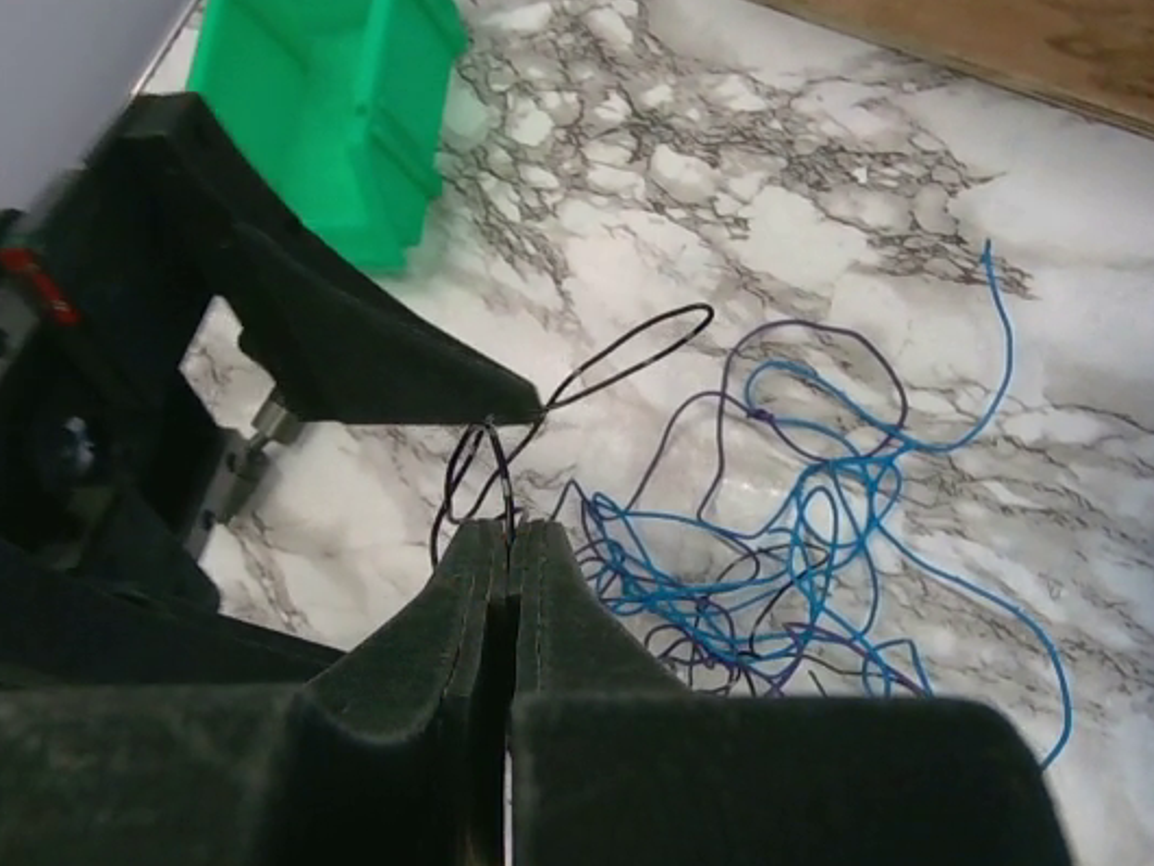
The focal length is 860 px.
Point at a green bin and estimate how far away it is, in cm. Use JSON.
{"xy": [332, 40], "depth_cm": 51.5}
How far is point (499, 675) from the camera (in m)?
0.088
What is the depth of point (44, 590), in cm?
13.9
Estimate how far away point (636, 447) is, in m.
0.392
